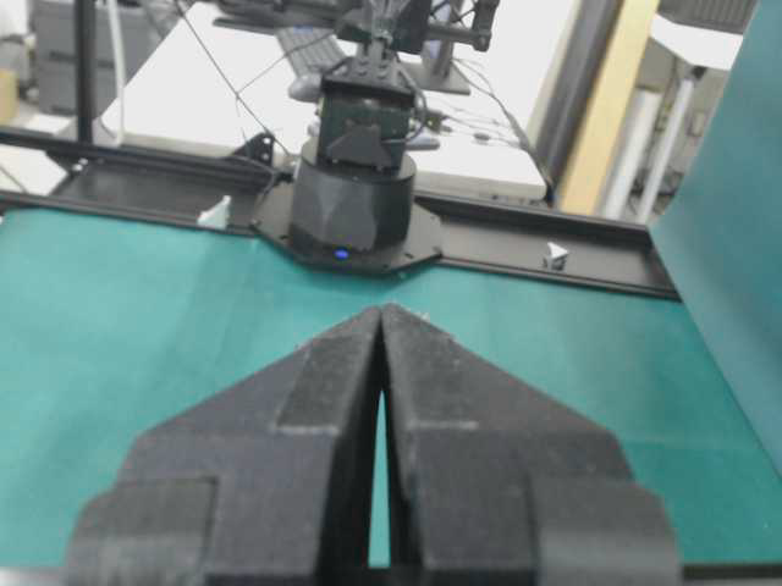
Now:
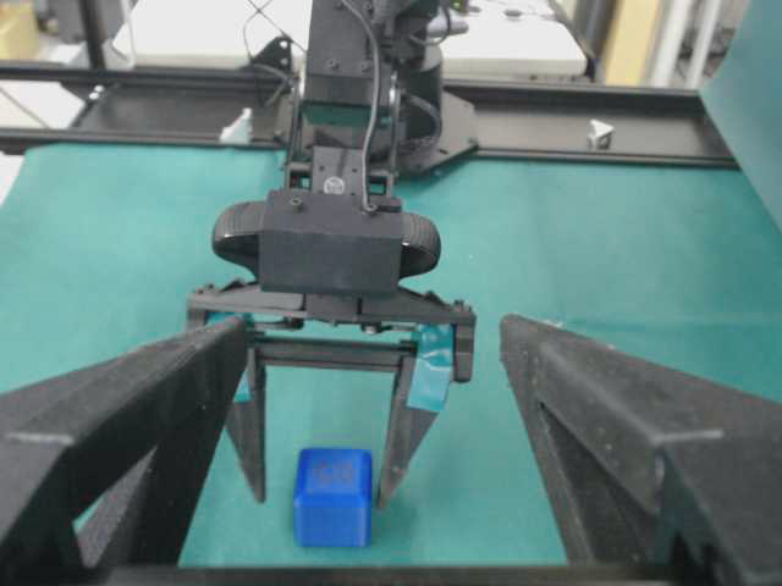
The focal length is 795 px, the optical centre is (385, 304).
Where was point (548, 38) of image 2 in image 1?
[511, 163]
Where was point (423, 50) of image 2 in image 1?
[400, 161]
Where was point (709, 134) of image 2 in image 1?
[654, 266]
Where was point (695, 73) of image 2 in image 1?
[645, 209]
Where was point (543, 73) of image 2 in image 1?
[504, 194]
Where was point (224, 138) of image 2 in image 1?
[201, 221]
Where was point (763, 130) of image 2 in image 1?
[703, 267]
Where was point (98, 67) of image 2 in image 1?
[85, 141]
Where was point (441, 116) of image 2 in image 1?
[409, 223]
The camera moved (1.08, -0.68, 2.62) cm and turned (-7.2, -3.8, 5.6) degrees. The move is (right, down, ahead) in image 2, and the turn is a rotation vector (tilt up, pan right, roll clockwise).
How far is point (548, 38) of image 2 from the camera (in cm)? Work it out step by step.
Same point in image 1: (511, 163)
Lens distortion: small
With the camera's turn undone = (511, 163) rotated by (7.2, 3.8, -5.6) degrees = (551, 40)
Parallax in x = 551 - 548 = 3 px, too small to triangulate
Estimated depth ≈ 107.1 cm
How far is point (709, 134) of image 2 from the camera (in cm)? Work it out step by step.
Same point in image 1: (654, 266)
Lens distortion: small
With the camera's turn undone = (654, 266) rotated by (7.2, 3.8, -5.6) degrees = (709, 133)
Parallax in y = 133 - 134 = -1 px, too small to triangulate
Estimated depth ≈ 81.8 cm
